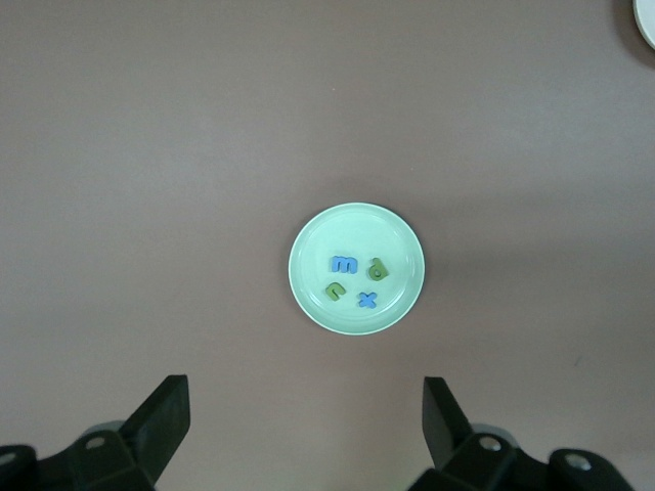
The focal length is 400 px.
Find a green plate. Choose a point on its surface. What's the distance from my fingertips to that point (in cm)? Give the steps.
Where the fingertips would meet: pixel (305, 399), depth: about 16.4 cm
Green plate: pixel (355, 260), depth: about 60.3 cm
Ahead = object depth - fingertip depth = 60.3 - 16.4 = 43.9 cm
Right of the fingertips: about 4.8 cm
Down from the fingertips: about -4.6 cm
Straight-line distance = sqrt(ahead^2 + right^2 + down^2) = sqrt(43.9^2 + 4.8^2 + (-4.6)^2) = 44.4 cm
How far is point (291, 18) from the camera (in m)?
0.551
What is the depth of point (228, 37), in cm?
55.6
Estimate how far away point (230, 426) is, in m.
0.662
